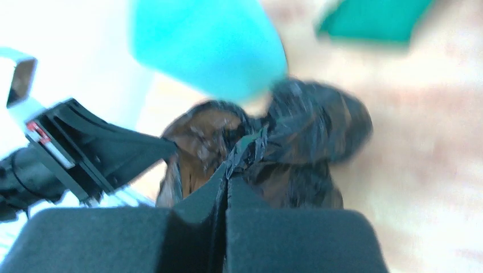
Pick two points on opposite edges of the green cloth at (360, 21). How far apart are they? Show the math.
True span ≈ 16.9 cm
Endpoints: (322, 21), (416, 21)
Span in pixels = 416 - 322 = 94 px
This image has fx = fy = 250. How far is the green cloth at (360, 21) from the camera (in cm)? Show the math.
Distance = focal length * true span / span in pixels = 250 * 16.9 / 94 = 44.9 cm
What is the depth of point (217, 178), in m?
0.11
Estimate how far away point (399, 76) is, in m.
0.42
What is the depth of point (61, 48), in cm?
65.0
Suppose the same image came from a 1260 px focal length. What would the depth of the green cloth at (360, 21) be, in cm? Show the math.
Distance = focal length * true span / span in pixels = 1260 * 16.9 / 94 = 226.5 cm
